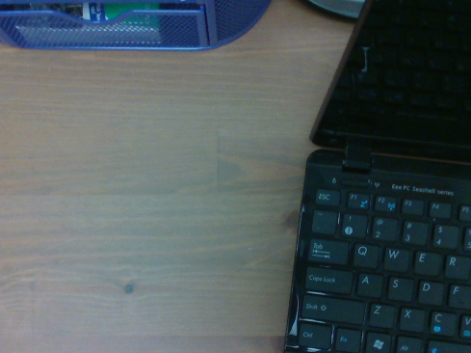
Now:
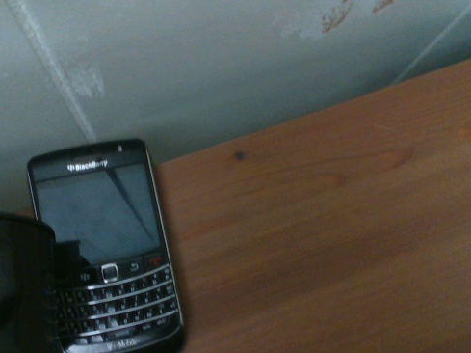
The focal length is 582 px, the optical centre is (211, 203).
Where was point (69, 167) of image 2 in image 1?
out of view
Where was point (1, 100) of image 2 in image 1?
out of view
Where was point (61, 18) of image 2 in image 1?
out of view
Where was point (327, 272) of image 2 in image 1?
out of view
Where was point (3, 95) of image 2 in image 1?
out of view
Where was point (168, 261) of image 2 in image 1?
out of view
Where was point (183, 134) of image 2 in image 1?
out of view
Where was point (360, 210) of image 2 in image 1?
out of view
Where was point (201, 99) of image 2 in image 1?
out of view
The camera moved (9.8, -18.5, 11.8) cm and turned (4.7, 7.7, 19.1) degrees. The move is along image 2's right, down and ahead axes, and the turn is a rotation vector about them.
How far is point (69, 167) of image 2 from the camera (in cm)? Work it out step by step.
Same point in image 1: out of view, so can't triangulate
Estimated depth: about 27.5 cm
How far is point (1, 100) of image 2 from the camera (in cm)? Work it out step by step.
Same point in image 1: out of view, so can't triangulate
Estimated depth: about 24.5 cm
